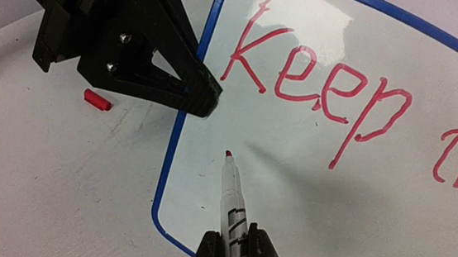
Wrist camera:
Need the left-right offset of the blue-edged whiteboard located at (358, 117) wrt the fingertips. Right by 57 millimeters.
How far ahead, along the approach direction, is the blue-edged whiteboard from the gripper fingers? 48 millimeters.
how far from the marker located at (235, 227) are the gripper tips right now 10 millimeters.
